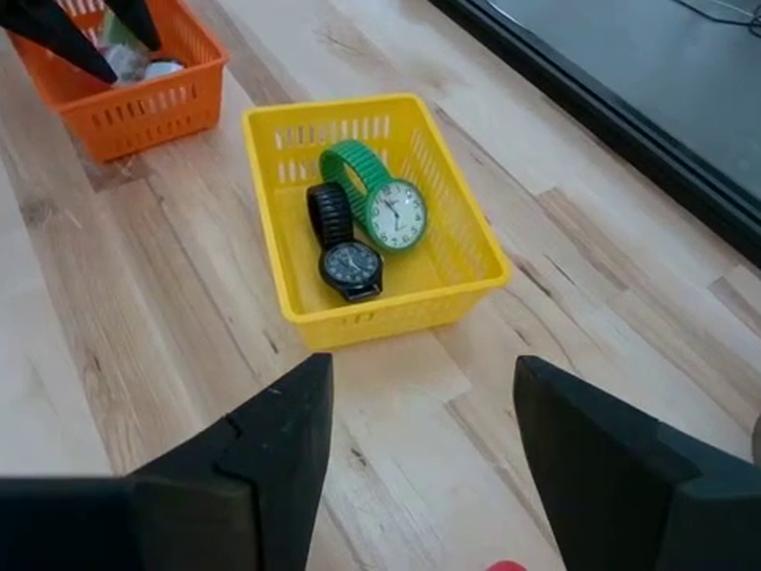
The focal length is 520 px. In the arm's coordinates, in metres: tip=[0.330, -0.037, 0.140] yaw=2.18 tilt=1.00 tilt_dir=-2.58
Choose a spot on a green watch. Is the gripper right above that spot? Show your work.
Green watch: pixel (379, 200)
Where the gripper would land: (373, 534)
Error right in the picture ~ -0.001 m
Error up in the picture ~ 0.172 m
Picture right, in the arm's axes = (cos(yaw), sin(yaw)) = (cos(2.18), sin(2.18)) = (-0.572, 0.820)
Picture up, in the arm's axes = (-sin(yaw), cos(yaw)) = (-0.820, -0.572)
Move = error right * picture right + error up * picture up = -0.001 * (-0.572, 0.820) + 0.172 * (-0.820, -0.572) = (-0.140, -0.099) m
Goal = tip + move = (0.330, -0.037) + (-0.140, -0.099) = (0.190, -0.136) m
Length of the move = sqrt((-0.140)**2 + (-0.099)**2) = 0.171 m
Lined up (within 0.02 m)? 0.171 >= 0.02, so no
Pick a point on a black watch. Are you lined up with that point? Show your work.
Black watch: pixel (341, 246)
Where the gripper would land: (373, 534)
Error right in the picture ~ -0.021 m
Error up in the picture ~ 0.153 m
Picture right, in the arm's axes = (cos(yaw), sin(yaw)) = (cos(2.18), sin(2.18)) = (-0.572, 0.820)
Picture up, in the arm's axes = (-sin(yaw), cos(yaw)) = (-0.820, -0.572)
Move = error right * picture right + error up * picture up = -0.021 * (-0.572, 0.820) + 0.153 * (-0.820, -0.572) = (-0.113, -0.105) m
Goal = tip + move = (0.330, -0.037) + (-0.113, -0.105) = (0.217, -0.142) m
Length of the move = sqrt((-0.113)**2 + (-0.105)**2) = 0.154 m
Lined up (within 0.02 m)? 0.154 >= 0.02, so no
